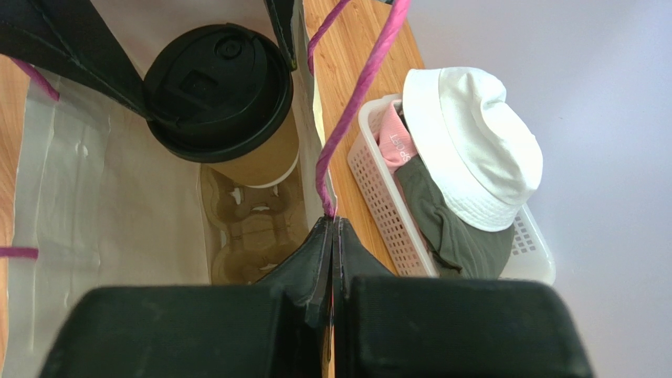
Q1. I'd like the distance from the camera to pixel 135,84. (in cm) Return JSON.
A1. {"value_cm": 17.7}

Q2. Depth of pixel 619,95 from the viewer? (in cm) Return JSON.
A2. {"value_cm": 46.2}

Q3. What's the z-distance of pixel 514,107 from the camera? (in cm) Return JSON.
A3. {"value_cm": 58.3}

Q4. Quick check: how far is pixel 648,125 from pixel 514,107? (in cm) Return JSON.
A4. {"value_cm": 18.3}

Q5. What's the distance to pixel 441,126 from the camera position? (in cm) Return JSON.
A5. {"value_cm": 44.0}

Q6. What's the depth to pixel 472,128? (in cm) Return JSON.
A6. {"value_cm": 42.1}

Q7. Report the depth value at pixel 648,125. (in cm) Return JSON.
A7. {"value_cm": 44.0}

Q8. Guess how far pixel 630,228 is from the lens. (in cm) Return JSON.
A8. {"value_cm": 45.9}

